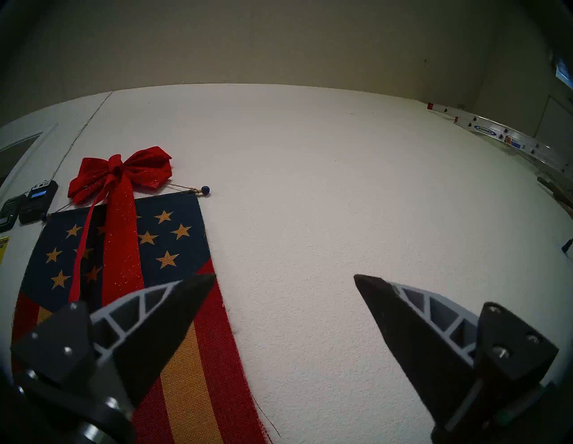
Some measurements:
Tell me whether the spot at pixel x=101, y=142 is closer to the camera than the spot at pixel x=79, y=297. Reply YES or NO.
NO
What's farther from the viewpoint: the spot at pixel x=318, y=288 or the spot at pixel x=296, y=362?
The spot at pixel x=318, y=288 is more distant.
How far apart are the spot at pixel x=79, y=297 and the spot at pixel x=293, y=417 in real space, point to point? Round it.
About 0.33 m, straight-line.
